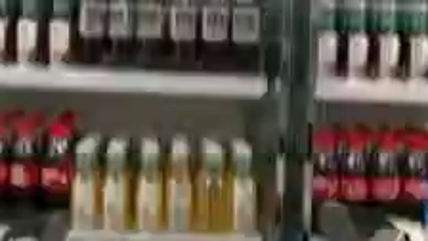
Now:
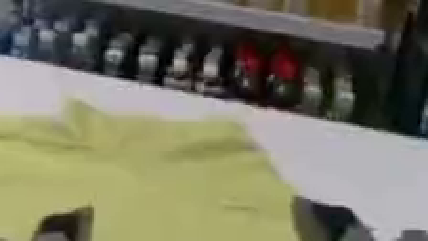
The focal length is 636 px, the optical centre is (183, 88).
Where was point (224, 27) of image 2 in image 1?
out of view
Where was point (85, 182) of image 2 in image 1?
out of view
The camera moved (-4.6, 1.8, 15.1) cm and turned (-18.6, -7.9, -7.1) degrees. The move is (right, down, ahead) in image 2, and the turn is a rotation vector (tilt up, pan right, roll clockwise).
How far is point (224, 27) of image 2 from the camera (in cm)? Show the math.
In image 1: out of view, so can't triangulate
Depth: about 148.8 cm
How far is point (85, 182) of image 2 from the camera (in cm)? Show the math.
In image 1: out of view, so can't triangulate
Depth: about 42.7 cm
